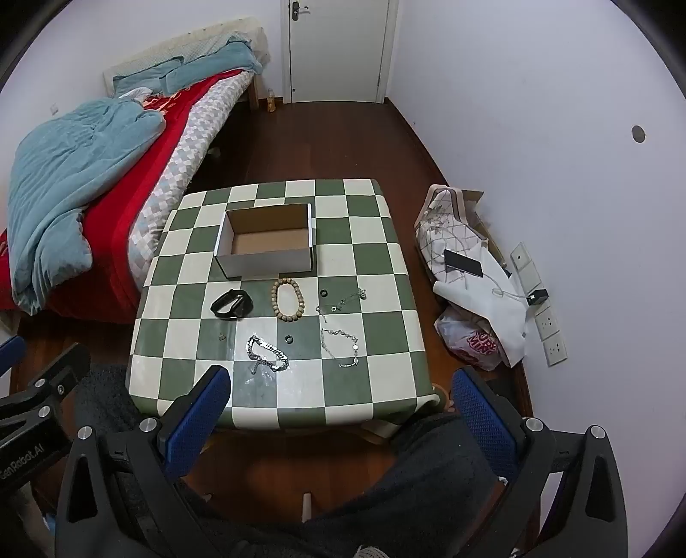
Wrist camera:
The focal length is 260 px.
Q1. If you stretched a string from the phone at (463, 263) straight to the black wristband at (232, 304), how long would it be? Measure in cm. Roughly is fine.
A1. About 74 cm.

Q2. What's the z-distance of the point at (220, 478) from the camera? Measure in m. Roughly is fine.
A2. About 0.62 m.

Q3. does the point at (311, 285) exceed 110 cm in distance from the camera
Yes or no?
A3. No.

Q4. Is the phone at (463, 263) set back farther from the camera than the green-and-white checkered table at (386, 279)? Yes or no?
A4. Yes.

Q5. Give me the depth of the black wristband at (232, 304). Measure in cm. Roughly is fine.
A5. About 46 cm.

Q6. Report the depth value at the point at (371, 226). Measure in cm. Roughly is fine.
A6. About 58 cm.

